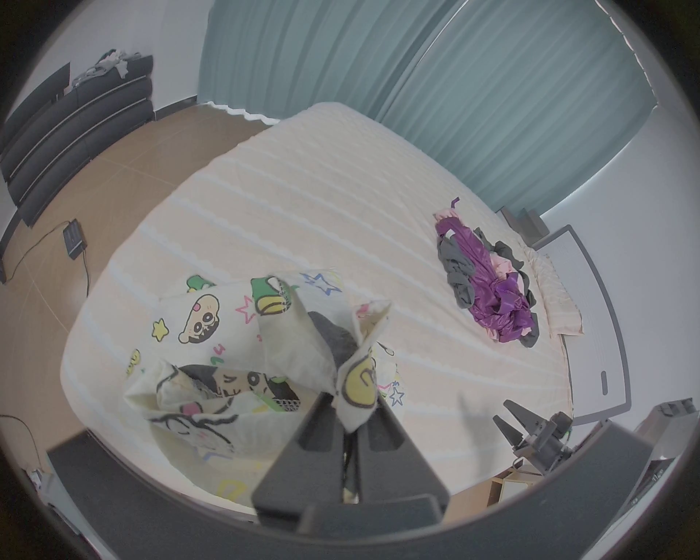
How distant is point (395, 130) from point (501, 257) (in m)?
1.198

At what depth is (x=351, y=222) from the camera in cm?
37.1

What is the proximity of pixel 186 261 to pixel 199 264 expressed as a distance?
2.0 centimetres

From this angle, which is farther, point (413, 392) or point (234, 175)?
point (234, 175)

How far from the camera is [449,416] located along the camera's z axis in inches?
10.37

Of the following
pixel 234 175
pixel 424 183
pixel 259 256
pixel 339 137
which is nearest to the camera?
pixel 259 256

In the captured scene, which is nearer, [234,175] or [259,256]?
[259,256]

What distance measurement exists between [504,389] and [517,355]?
0.549 ft

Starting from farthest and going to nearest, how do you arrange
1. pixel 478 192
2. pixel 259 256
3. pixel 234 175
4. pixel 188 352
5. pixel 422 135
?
pixel 478 192 > pixel 422 135 > pixel 234 175 > pixel 259 256 > pixel 188 352

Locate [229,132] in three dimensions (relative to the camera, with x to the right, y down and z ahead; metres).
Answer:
(-0.851, -1.060, 0.990)

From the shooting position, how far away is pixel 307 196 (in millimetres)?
357

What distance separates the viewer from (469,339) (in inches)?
14.68

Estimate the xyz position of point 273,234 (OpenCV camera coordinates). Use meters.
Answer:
(-0.120, -0.073, 0.284)

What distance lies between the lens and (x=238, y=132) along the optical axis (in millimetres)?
1026

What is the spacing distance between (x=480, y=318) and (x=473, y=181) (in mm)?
1470

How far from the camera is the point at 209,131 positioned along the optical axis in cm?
91.3

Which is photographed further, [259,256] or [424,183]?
[424,183]

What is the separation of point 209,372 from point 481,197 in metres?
2.004

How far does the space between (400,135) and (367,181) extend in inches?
43.06

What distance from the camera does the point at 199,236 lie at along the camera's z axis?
0.231 m

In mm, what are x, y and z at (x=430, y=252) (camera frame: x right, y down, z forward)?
(203, -70, 446)

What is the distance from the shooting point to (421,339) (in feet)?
1.025

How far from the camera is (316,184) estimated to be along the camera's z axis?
0.386m
